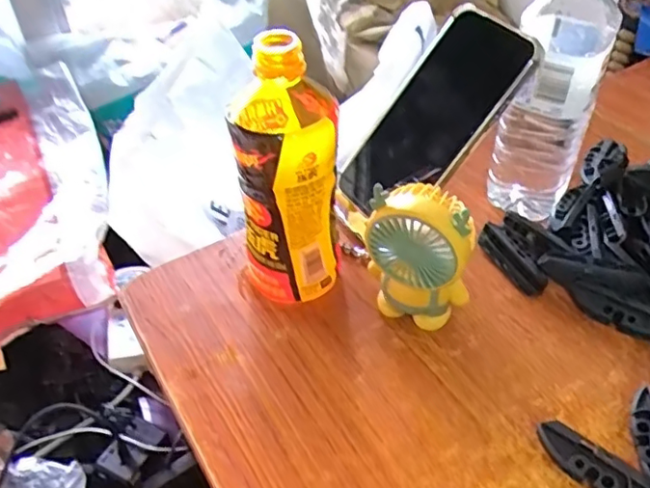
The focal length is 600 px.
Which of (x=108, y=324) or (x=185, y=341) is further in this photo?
(x=108, y=324)

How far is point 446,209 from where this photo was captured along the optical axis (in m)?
0.36

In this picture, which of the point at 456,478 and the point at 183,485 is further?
the point at 183,485

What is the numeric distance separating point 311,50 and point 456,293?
103.8 centimetres

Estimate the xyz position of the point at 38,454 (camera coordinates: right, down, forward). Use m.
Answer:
(-0.336, 0.247, 0.699)

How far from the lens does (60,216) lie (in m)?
0.80

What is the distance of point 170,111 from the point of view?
0.78 metres

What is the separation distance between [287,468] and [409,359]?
0.363ft

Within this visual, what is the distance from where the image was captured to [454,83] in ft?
1.46

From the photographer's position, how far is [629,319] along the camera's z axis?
41.4 cm

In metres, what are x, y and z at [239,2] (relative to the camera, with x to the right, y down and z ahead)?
(-0.164, -0.463, 1.144)

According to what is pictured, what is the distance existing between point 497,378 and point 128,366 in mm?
540

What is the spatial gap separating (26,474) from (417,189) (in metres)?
0.57

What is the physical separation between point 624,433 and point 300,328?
22.1 centimetres

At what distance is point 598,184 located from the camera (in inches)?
19.99

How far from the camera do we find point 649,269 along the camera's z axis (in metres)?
0.44

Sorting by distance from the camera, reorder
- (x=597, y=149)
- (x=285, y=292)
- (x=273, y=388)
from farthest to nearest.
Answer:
1. (x=597, y=149)
2. (x=285, y=292)
3. (x=273, y=388)

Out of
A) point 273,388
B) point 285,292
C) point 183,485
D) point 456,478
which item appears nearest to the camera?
point 456,478

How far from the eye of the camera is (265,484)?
0.36m

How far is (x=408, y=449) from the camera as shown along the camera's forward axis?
1.191ft

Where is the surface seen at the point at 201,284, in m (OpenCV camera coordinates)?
(-0.098, 0.032, 0.471)

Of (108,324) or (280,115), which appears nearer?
(280,115)

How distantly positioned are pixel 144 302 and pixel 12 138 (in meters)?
0.60
